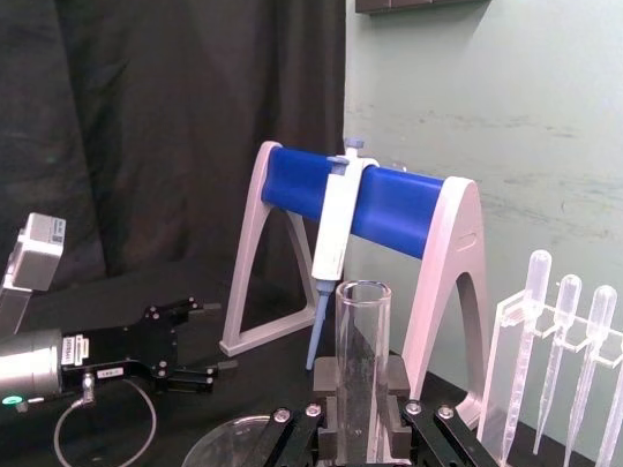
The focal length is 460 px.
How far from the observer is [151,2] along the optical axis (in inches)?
29.48

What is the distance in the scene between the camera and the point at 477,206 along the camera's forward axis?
0.38 m

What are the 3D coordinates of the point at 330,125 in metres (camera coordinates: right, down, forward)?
(0.041, -0.230, 0.956)

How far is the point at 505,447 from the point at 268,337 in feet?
1.12

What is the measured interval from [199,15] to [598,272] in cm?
78.5

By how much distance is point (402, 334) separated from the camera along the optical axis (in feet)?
3.36

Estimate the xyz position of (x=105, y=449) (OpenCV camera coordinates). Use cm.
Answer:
(-20.3, 21.3, 45.3)

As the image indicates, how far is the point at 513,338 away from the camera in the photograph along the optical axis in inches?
13.99

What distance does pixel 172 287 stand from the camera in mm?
804

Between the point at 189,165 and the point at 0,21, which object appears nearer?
the point at 0,21

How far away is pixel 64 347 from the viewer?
40.7 centimetres

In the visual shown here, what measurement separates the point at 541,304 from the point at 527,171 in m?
0.45

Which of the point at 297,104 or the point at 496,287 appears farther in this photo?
the point at 297,104

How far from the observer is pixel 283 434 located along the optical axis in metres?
0.13

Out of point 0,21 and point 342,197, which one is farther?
point 0,21

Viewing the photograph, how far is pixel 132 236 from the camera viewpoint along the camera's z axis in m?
0.86

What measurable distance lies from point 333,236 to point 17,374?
28.9 cm

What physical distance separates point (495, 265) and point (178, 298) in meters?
0.56

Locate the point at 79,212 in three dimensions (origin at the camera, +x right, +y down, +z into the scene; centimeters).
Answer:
(-39.1, -3.5, 77.2)

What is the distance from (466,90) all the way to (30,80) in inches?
27.00

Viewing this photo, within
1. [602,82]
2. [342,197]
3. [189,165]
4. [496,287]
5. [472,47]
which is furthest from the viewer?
[189,165]

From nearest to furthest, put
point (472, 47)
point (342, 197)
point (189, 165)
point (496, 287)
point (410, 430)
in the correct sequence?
point (410, 430) < point (342, 197) < point (472, 47) < point (496, 287) < point (189, 165)

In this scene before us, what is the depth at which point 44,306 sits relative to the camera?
0.75m
